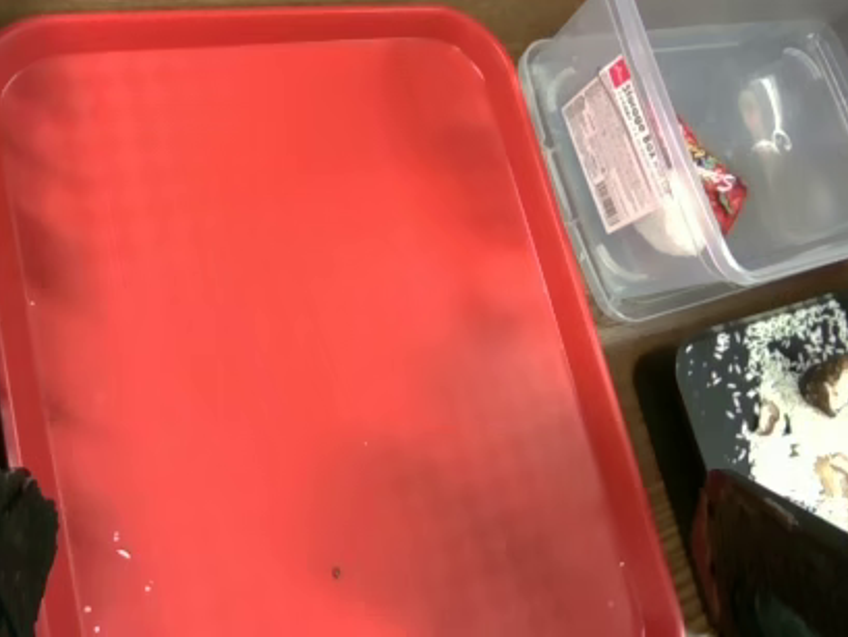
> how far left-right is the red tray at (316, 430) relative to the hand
Best guess: 2.8 centimeters to the left.
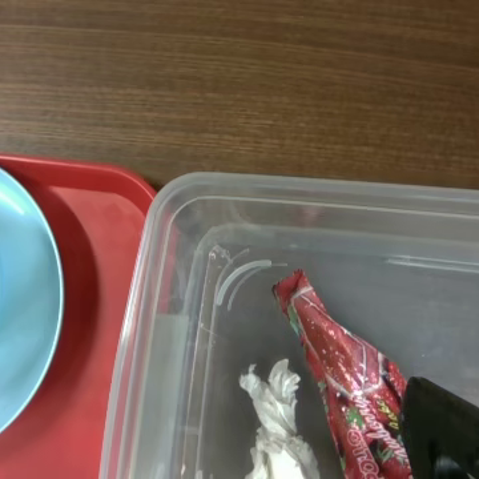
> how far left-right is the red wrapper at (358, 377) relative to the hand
Best guess: 8.2 centimeters to the right.
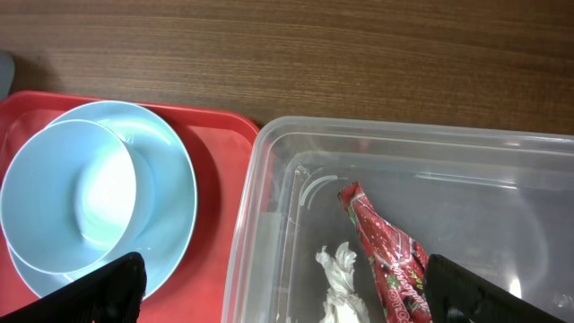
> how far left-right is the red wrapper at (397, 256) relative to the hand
Best guess: 8.3 centimeters to the right.
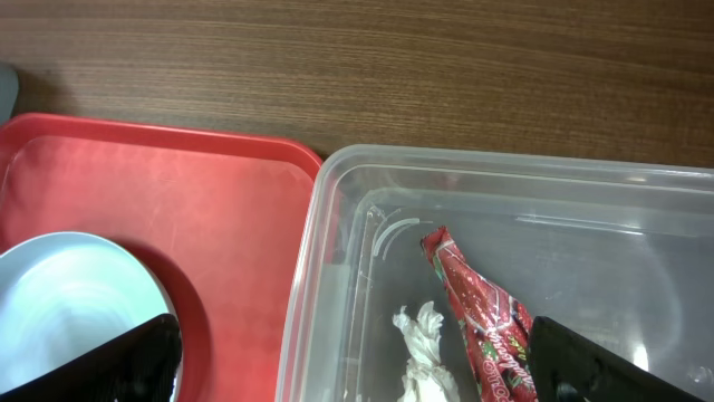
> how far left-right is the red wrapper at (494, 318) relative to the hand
Best guess: 8.3 centimeters to the right.
